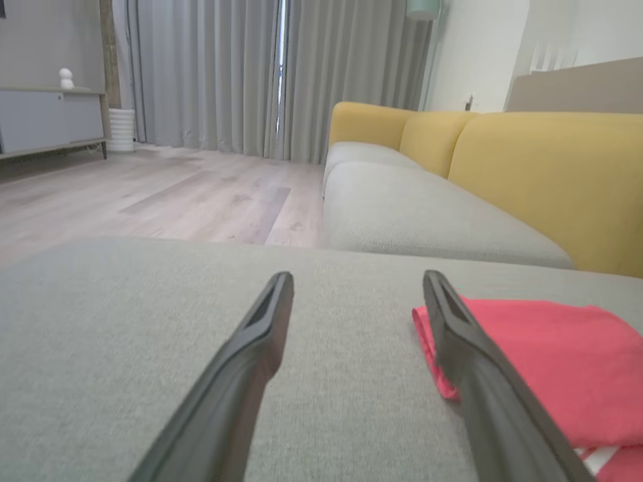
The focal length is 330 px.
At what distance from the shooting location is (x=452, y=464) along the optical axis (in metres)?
0.18

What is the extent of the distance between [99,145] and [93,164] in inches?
22.01

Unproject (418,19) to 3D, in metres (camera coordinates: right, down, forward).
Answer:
(0.884, -2.024, 2.929)

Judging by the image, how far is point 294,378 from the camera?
238mm

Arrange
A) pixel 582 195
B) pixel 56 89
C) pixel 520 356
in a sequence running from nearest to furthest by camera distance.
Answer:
pixel 520 356 → pixel 582 195 → pixel 56 89

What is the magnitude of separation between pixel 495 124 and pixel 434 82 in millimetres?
2086

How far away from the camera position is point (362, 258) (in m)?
0.46

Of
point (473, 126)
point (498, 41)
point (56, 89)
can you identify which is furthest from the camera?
point (56, 89)

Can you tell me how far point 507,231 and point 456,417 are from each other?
648 millimetres

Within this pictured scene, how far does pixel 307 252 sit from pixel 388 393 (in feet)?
0.88

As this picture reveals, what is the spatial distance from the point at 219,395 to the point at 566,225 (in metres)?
0.98

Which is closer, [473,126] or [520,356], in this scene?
[520,356]

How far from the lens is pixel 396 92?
11.420 ft

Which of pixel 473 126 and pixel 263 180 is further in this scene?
pixel 263 180

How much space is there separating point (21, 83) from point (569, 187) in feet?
10.25

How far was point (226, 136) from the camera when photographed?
3.71 metres

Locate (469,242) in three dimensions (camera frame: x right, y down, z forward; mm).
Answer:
(319, 3, 674)

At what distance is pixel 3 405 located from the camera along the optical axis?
0.683ft

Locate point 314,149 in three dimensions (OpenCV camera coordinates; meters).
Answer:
(-0.071, -1.022, 3.725)

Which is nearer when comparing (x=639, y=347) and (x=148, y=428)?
(x=148, y=428)

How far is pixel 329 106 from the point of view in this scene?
3.56 m

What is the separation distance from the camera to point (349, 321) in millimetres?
302

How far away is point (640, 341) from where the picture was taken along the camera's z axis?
9.85 inches
